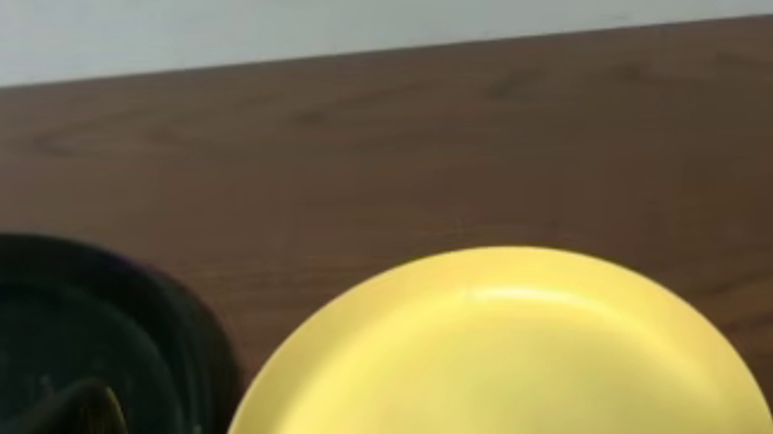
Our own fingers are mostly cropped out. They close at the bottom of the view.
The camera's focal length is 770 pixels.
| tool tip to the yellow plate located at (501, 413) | 212mm |
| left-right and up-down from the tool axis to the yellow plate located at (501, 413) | 7mm right, 144mm down |
